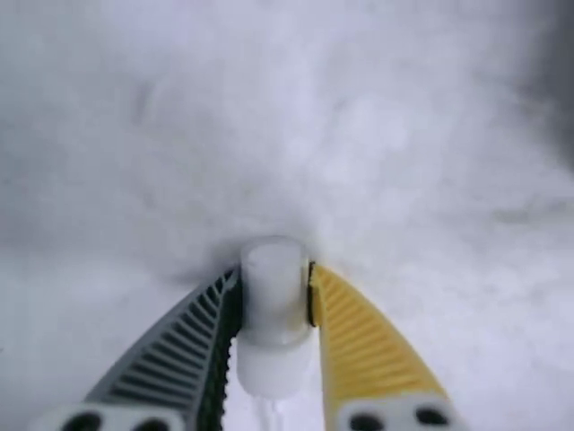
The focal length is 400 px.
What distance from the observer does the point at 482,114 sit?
4.34 inches

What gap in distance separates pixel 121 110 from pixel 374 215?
0.253 feet

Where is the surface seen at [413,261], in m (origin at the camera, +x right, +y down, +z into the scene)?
(0.039, 0.014, 0.127)

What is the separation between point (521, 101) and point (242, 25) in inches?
3.00

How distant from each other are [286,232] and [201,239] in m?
0.026

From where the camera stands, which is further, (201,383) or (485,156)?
(485,156)

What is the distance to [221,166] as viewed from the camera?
0.379ft

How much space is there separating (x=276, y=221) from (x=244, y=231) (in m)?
0.010

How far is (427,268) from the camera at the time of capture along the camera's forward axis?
128 mm

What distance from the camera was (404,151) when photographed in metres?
0.114

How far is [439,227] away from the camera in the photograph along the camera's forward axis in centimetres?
12.3

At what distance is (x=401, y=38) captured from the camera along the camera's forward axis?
103 millimetres

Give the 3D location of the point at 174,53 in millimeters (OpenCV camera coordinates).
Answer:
(-29, -42, 104)

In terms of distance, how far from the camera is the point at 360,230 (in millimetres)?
123

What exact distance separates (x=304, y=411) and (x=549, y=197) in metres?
0.118

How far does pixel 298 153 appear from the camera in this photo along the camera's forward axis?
0.114 m

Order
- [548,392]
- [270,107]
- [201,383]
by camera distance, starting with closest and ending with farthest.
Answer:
[201,383]
[270,107]
[548,392]

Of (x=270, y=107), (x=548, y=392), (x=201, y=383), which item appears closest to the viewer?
(x=201, y=383)

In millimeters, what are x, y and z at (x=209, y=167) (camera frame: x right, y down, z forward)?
(-23, -14, 115)

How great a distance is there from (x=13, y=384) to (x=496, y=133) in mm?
177

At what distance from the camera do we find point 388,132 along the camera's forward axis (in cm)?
11.2

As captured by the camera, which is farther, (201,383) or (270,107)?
(270,107)

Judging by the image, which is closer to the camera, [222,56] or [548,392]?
[222,56]
